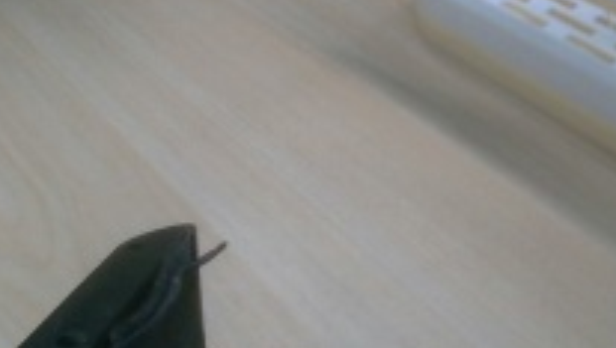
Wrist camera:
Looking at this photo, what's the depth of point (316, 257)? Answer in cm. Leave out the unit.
19.8

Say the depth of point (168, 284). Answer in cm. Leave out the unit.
8.4

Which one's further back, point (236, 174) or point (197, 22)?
point (197, 22)

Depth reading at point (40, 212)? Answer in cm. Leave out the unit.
22.5

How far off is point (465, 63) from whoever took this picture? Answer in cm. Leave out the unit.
25.4

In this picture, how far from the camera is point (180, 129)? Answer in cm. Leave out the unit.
24.6

